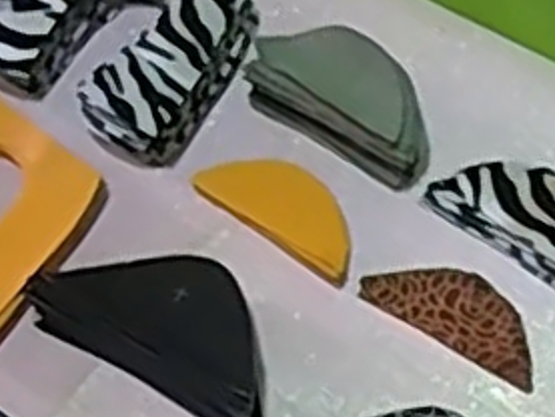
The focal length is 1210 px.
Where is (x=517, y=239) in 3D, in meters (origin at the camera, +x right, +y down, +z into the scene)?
(0.134, 0.017, 0.670)

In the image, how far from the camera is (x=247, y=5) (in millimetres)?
775

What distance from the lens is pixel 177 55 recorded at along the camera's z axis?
726 millimetres

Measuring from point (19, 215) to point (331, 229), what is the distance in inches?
7.24

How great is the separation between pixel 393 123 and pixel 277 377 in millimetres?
161

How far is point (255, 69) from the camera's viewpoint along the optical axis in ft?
2.412

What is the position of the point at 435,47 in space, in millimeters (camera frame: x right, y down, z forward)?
(102, -104, 779)

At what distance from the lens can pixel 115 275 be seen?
0.680 metres

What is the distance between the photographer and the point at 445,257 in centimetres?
68.1

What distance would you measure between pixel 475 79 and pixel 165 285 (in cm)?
23.9

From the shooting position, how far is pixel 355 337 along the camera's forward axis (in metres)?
0.662

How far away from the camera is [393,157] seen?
685 mm

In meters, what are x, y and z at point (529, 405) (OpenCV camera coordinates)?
(0.132, 0.103, 0.623)

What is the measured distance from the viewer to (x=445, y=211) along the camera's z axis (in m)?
0.690

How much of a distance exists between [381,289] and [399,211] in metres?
0.052

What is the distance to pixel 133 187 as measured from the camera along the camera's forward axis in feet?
2.555

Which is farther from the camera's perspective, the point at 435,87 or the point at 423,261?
the point at 435,87

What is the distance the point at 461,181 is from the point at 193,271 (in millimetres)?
161

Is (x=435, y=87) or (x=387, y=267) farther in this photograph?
(x=435, y=87)

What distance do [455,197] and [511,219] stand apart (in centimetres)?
3.5
